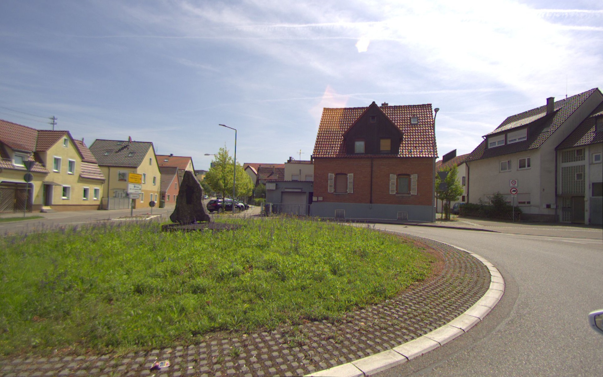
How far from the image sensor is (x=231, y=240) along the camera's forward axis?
6.90 meters

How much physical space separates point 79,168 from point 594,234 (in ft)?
137

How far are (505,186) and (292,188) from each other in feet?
68.2

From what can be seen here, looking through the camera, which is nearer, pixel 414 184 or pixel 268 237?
pixel 268 237

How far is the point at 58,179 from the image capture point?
29.4 metres

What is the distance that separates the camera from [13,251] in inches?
228

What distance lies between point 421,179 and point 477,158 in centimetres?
1507

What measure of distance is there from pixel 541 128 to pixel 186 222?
1286 inches

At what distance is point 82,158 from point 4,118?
771cm

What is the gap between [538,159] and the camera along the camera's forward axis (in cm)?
2694

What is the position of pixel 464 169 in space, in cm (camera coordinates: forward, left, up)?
(3605, -1876, 238)

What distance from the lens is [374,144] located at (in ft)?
80.0

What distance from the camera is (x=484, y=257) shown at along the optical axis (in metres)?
7.34

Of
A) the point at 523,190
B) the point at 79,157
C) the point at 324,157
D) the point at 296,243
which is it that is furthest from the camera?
the point at 79,157

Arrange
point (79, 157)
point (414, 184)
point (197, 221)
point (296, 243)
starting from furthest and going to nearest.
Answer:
point (79, 157) → point (414, 184) → point (197, 221) → point (296, 243)

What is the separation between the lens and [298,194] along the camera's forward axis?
28.5m

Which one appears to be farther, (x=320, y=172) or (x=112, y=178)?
(x=112, y=178)

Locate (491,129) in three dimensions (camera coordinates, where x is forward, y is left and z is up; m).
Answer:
(34.35, -20.81, 6.56)

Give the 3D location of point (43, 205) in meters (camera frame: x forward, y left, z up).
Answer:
(27.97, 23.52, -1.31)

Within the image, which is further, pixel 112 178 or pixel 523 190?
pixel 112 178

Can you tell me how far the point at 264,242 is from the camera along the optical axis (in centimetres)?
668

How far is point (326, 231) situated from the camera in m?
8.79

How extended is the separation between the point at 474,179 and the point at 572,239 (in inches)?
905
